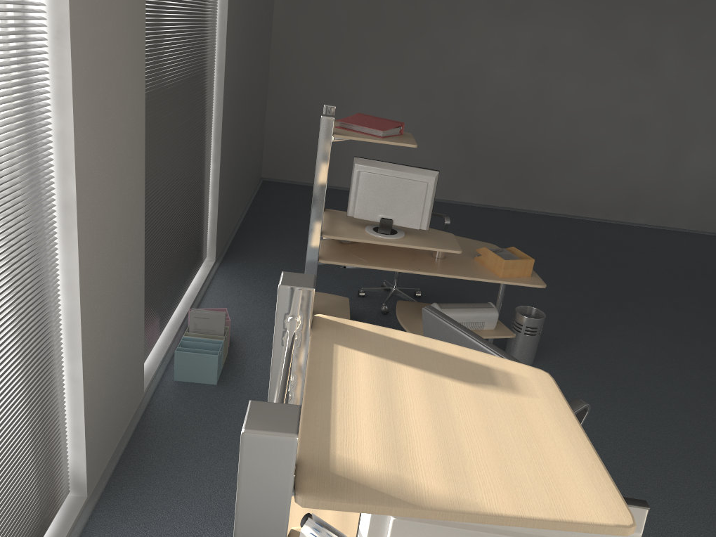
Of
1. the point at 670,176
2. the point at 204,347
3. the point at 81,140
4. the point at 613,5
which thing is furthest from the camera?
the point at 670,176

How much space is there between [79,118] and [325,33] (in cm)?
589

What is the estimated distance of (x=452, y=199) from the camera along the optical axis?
8293 millimetres

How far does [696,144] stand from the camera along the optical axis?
808 cm

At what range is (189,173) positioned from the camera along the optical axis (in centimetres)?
419

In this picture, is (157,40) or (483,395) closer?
(483,395)

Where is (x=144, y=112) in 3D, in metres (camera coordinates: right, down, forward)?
(-0.97, -0.71, 2.83)

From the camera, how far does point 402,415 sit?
102cm

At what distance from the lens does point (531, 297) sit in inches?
218

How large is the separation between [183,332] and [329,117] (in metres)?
1.76

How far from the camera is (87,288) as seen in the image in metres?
2.37

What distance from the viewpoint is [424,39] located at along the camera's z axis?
7.55 meters

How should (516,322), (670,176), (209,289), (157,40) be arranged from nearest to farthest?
(157,40)
(516,322)
(209,289)
(670,176)

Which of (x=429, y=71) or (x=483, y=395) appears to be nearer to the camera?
(x=483, y=395)

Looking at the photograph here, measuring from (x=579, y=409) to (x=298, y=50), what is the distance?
624cm

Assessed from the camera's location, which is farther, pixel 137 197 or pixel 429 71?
pixel 429 71

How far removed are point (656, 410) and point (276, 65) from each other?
5.76 meters

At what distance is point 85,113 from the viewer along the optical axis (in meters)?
2.16

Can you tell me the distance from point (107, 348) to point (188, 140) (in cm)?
182

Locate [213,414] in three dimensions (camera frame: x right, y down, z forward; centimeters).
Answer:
(-78, 79, 337)

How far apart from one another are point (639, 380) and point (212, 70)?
377 cm

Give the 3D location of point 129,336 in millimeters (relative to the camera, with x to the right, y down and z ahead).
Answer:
(-1098, 326, 2996)

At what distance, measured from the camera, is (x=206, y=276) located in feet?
16.1
